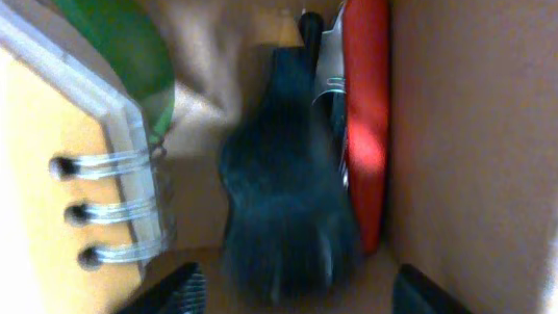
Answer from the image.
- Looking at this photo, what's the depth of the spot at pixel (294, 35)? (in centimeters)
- 13.3 centimeters
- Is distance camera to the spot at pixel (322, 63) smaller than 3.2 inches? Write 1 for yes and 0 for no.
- 0
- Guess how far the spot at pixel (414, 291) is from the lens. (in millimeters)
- 76 millimeters
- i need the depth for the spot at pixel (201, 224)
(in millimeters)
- 158 millimeters
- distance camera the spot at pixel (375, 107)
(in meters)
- 0.121 meters
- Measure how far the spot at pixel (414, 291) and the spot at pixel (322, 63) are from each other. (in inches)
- 3.3 inches
